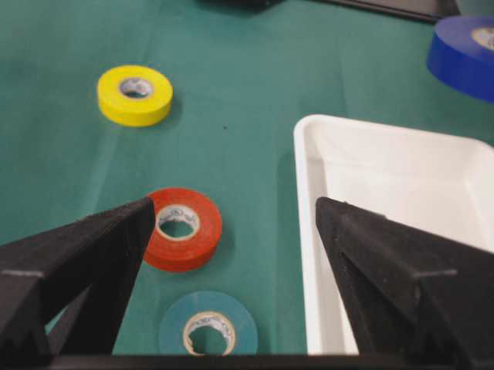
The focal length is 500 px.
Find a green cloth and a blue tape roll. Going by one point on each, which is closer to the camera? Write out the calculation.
Green cloth: at (248, 72), depth ≈ 55.7 cm
Blue tape roll: at (201, 308), depth ≈ 35.8 cm
Depths: 35.8 < 55.7
Closer to the camera: blue tape roll
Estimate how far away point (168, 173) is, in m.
0.45
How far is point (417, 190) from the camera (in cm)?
49.5
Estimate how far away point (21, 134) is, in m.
0.44
